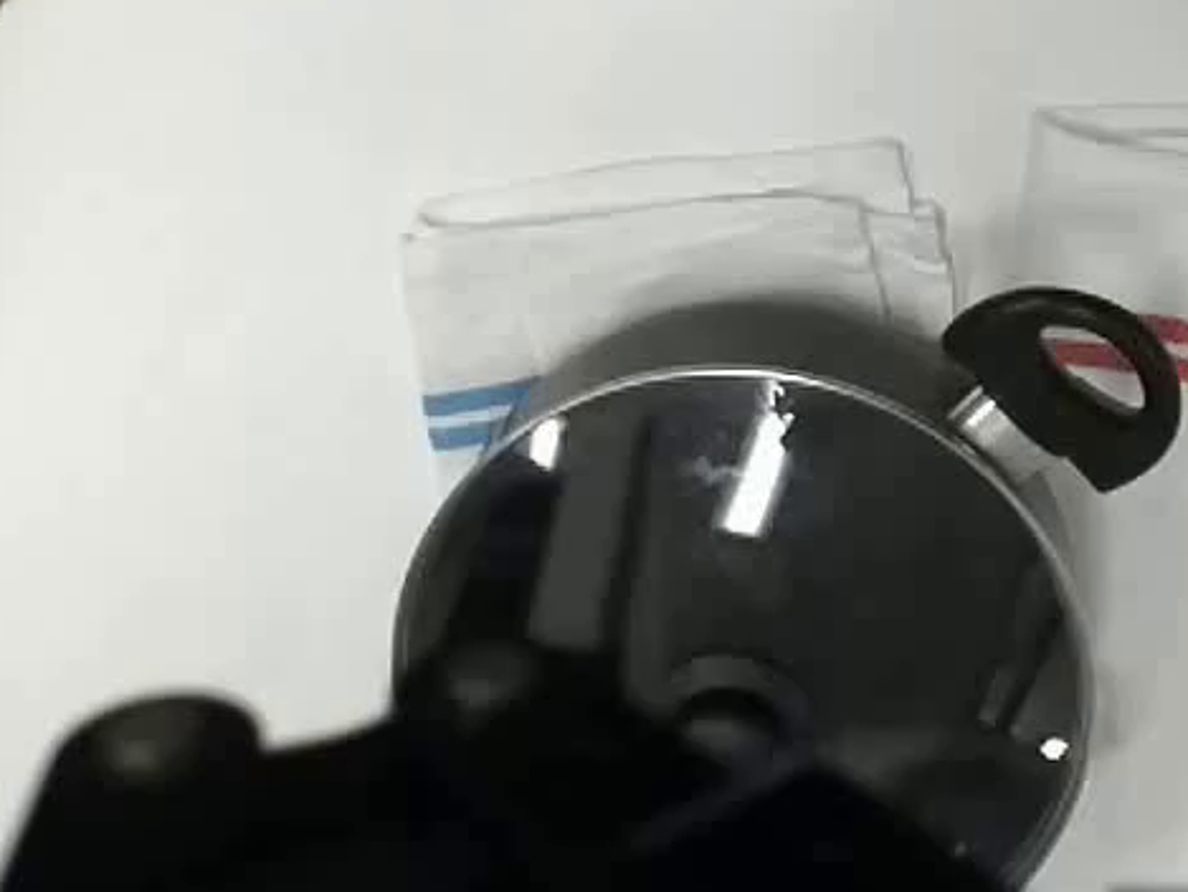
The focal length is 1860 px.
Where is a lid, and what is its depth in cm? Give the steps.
Position in the image: (839, 579)
Endpoints: (462, 484), (1087, 676)
Size in the image = √((1087 - 462)² + (676 - 484)²) = 654 px
Physical size ≈ 24.1 cm
Distance = focal length · physical size / size in the image = 1860 · 24.1 / 654 = 68.5 cm
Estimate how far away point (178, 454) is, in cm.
78.0
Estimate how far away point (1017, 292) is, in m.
0.662
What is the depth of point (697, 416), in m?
0.673
